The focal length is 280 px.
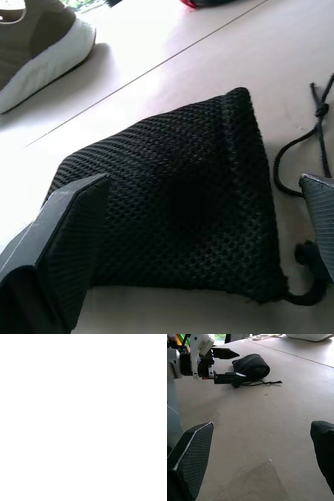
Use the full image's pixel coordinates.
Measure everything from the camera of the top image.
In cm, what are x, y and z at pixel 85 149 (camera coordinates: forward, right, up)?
(18.1, -5.3, 1.1)

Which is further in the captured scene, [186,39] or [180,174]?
[186,39]

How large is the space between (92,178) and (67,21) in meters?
0.374

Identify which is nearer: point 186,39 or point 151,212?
point 151,212

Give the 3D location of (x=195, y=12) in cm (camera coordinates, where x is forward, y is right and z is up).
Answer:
(35.6, 3.8, 20.2)

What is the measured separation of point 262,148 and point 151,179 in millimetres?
53

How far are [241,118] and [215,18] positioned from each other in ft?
0.761

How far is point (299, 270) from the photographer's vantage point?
9.6cm

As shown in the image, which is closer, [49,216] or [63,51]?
[49,216]

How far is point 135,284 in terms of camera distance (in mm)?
122

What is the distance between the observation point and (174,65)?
27.5 centimetres

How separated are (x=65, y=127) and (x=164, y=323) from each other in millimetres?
236

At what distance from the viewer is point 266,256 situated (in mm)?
97

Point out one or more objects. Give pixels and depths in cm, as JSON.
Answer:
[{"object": "pouch", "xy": [175, 209], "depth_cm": 12.3}]

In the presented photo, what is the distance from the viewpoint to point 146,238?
0.402 feet

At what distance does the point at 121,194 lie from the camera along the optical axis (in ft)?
0.448

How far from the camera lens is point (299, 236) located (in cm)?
10.4

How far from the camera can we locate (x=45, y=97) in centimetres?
39.8
